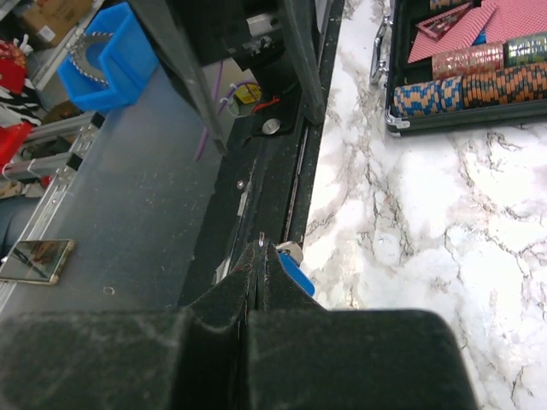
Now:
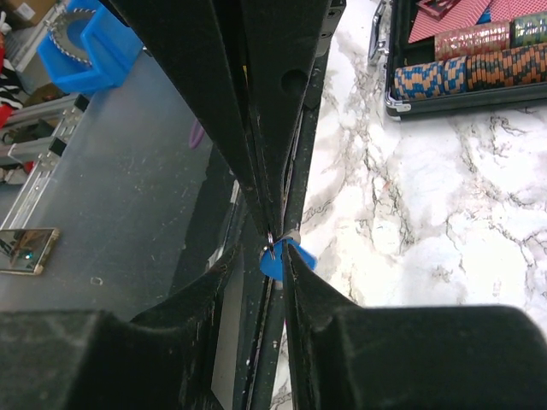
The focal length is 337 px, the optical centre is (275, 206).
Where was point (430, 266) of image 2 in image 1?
[429, 277]
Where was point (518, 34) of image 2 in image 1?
[511, 55]
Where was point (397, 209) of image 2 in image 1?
[397, 222]
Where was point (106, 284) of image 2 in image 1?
[118, 293]
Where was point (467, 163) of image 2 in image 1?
[464, 177]
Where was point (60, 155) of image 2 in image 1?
[76, 169]
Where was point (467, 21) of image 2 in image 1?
[464, 43]
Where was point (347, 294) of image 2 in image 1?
[348, 303]
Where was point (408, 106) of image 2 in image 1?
[407, 123]
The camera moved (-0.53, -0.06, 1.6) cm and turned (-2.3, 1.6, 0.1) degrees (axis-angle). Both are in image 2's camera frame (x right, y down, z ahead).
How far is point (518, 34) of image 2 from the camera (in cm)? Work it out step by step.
Match in image 1: (511, 55)
Lens distortion: small
With the camera's turn undone = (511, 55) rotated by (2.3, -1.6, -0.1) degrees = (501, 41)
Parallax in x = 501 - 518 = -17 px
Pixels from centre = 501 - 275 = 226 px
Depth = (focal length * move right - pixels from centre * move ahead) / parallax = (337 * (-0.53) - 226 * 1.6) / (-17) = (-178.61 - 361.6) / (-17) = -540.21 / (-17) = 31.8 cm
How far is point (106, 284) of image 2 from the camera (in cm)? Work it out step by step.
Match in image 1: (118, 293)
Lens distortion: small
With the camera's turn undone = (118, 293) rotated by (2.3, -1.6, -0.1) degrees = (108, 280)
Parallax in y = 280 - 284 = -4 px, too small to triangulate
Depth: about 45.3 cm
